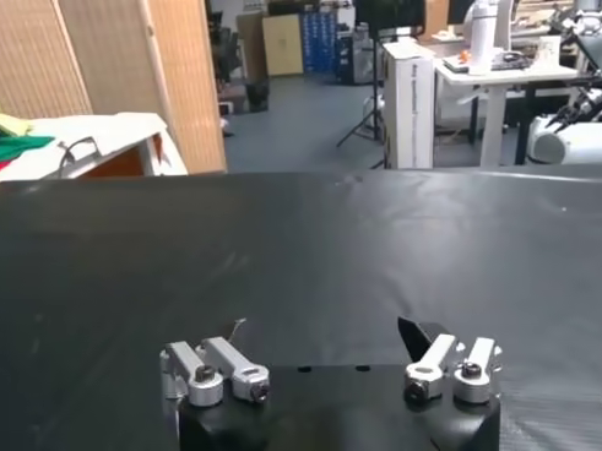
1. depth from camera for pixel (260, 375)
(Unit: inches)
5.7 inches
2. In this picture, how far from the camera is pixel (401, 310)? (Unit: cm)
33.7 centimeters
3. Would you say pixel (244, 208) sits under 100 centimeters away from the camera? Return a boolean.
true
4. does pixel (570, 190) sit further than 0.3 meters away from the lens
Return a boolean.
true
